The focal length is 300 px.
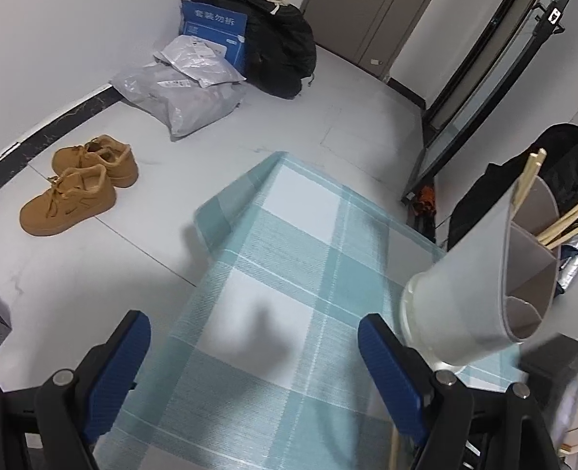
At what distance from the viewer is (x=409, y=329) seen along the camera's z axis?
0.250 meters

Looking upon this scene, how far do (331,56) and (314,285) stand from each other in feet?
7.501

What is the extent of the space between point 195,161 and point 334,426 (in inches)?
32.54

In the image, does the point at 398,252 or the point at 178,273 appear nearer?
the point at 398,252

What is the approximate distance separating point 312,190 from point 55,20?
794 millimetres

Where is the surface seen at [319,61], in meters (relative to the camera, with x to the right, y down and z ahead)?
(0.248, -1.209, 1.826)

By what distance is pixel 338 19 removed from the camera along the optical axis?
1882 millimetres

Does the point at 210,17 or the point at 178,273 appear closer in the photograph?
the point at 178,273

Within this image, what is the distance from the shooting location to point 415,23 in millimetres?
1674

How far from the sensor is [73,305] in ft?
1.622

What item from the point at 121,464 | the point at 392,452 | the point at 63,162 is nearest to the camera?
the point at 121,464

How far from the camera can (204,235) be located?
473 millimetres

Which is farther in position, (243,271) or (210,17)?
(210,17)

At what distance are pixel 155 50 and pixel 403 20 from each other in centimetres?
184.8

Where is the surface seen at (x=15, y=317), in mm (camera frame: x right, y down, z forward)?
(-571, 176, 412)

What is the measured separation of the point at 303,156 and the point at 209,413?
1000 millimetres

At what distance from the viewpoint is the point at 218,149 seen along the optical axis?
0.920 m

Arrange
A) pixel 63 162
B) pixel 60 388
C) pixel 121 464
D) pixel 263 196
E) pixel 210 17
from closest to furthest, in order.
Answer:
1. pixel 60 388
2. pixel 121 464
3. pixel 263 196
4. pixel 63 162
5. pixel 210 17

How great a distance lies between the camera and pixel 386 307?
27.4 centimetres

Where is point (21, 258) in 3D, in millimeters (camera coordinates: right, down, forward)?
(-613, 53, 480)

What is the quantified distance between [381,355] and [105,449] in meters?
0.167

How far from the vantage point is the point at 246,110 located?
1.113 metres

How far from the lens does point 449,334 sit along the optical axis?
214 millimetres
